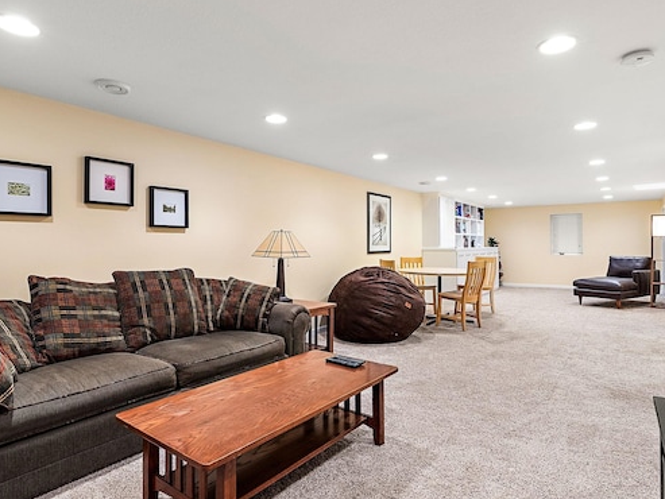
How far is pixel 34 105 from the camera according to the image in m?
2.91

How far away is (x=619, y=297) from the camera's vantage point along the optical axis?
730cm

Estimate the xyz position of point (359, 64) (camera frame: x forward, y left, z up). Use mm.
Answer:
(2399, -157, 1070)

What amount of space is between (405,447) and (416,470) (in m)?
0.24

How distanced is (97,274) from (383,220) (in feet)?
14.9

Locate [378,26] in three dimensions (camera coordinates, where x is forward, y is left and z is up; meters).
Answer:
(1.98, -0.22, 1.06)

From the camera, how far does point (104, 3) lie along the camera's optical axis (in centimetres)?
183

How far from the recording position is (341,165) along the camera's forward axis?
5.25m

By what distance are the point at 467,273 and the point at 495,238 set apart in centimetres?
662

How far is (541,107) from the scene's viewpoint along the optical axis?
10.2 ft

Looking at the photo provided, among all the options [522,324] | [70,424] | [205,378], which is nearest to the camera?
[70,424]

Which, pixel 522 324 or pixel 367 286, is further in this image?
pixel 522 324

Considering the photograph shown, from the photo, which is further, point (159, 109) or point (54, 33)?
point (159, 109)

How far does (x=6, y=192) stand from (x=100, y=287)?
33.0 inches

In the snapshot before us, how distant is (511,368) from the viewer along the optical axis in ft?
12.5

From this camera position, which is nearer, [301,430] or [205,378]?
[301,430]

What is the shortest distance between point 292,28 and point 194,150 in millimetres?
2230

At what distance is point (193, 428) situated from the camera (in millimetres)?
1672

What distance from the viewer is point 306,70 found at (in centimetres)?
251

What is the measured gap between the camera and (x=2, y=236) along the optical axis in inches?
109

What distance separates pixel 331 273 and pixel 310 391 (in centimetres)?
365

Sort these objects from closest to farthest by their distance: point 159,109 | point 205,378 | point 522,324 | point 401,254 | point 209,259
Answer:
point 205,378 < point 159,109 < point 209,259 < point 522,324 < point 401,254

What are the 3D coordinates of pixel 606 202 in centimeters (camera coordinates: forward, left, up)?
(996, -666, 113)
